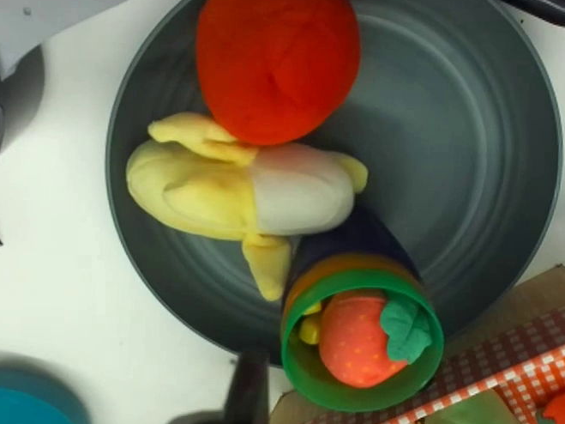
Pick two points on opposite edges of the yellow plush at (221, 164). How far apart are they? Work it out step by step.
Physical span ≈ 9.3 cm
Edge pixels: (160, 120), (315, 232)
Span in pixels = √((315 - 160)² + (232 - 120)²) = 191 px
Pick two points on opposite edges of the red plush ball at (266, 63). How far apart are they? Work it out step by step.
Physical span ≈ 7.3 cm
Edge pixels: (197, 63), (358, 63)
Span in pixels = 358 - 197 = 161 px
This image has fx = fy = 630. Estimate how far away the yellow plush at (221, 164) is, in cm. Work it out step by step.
Distance = focal length × physical span / span in pixels = 630 × 9.3 / 191 = 30.7 cm
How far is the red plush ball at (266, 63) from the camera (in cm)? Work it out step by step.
Distance = focal length × physical span / span in pixels = 630 × 7.3 / 161 = 28.6 cm
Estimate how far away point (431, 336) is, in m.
0.302
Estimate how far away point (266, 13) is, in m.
0.268
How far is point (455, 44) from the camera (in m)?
0.326
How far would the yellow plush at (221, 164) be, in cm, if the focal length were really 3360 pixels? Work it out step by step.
Distance = focal length × physical span / span in pixels = 3360 × 9.3 / 191 = 163.6 cm
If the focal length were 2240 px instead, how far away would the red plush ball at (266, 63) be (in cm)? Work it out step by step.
Distance = focal length × physical span / span in pixels = 2240 × 7.3 / 161 = 101.6 cm
